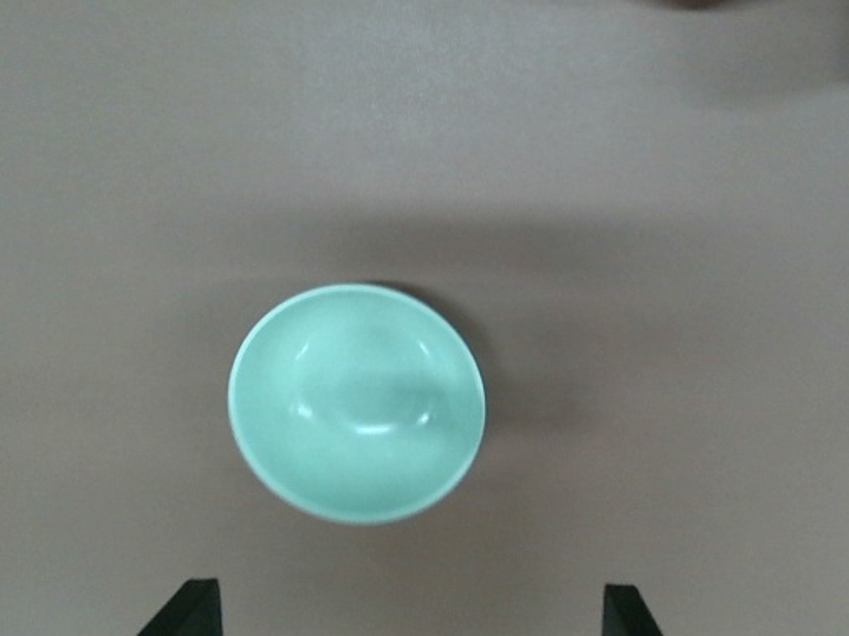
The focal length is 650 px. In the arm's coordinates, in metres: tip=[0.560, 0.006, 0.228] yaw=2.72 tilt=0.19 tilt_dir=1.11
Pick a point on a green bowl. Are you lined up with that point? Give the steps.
Green bowl: at (358, 400)
Where the gripper would land: (439, 355)
Gap right in the image ≈ -0.049 m
Gap up in the image ≈ -0.028 m
Image right, in the arm's axes = (cos(yaw), sin(yaw)) = (cos(2.72), sin(2.72)) = (-0.912, 0.409)
Image up, in the arm's axes = (-sin(yaw), cos(yaw)) = (-0.409, -0.912)
Move = gap right × image right + gap up × image up = -0.049 × (-0.912, 0.409) + (-0.028) × (-0.409, -0.912) = (0.056, 0.005) m
New position = tip + move = (0.560, 0.006) + (0.056, 0.005) = (0.616, 0.011) m
Distance to move = √(0.056² + 0.005²) = 0.056 m
Lined up (within 0.02 m)? 0.056 ≥ 0.02, so no
